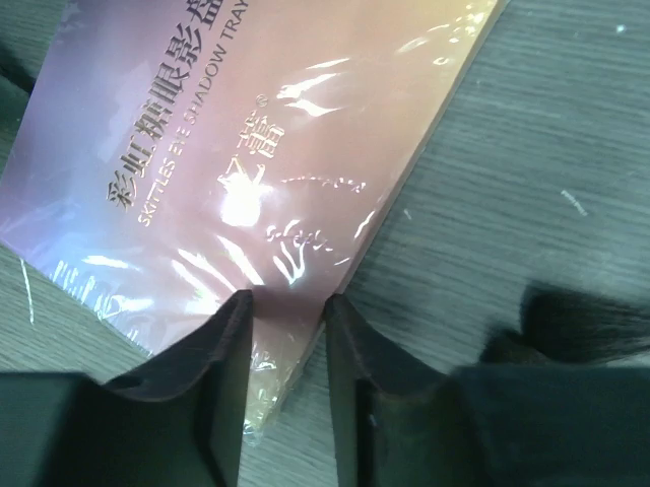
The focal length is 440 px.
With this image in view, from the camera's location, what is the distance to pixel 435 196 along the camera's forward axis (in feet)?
0.479

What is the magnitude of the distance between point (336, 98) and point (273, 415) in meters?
0.112

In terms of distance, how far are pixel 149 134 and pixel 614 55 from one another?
5.89 inches

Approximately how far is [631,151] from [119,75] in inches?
6.70

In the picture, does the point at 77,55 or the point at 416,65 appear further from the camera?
the point at 77,55

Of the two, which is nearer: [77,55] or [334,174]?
[334,174]

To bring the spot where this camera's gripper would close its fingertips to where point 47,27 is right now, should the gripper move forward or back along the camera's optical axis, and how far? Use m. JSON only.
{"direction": "forward", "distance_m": 0.033}

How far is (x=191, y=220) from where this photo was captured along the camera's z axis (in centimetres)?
15.2

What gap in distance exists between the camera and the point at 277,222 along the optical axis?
145 millimetres

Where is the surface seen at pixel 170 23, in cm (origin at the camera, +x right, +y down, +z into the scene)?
(-5.5, -7.7, 15.1)

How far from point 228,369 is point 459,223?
0.299 ft

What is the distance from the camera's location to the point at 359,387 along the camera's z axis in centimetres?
7.2

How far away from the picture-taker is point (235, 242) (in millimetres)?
149

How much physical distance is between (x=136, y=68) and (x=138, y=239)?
62mm

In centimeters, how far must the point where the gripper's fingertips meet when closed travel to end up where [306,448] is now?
5.7

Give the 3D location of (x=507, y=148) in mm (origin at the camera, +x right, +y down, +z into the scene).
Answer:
(56, -30, 141)

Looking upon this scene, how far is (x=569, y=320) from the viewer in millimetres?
131

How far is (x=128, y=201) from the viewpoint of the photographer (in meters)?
0.158

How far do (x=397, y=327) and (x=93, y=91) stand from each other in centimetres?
14.1

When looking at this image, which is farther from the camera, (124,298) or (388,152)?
(124,298)

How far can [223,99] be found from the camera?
14.7cm

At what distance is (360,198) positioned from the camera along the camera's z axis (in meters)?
0.139

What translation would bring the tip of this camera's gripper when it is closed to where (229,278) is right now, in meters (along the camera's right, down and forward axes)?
(-0.020, -0.008, 0.001)

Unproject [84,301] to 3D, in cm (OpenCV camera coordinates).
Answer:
(-9.4, 2.3, 16.6)

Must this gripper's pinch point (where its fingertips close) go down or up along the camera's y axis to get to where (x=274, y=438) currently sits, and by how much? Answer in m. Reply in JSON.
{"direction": "down", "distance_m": 0.053}
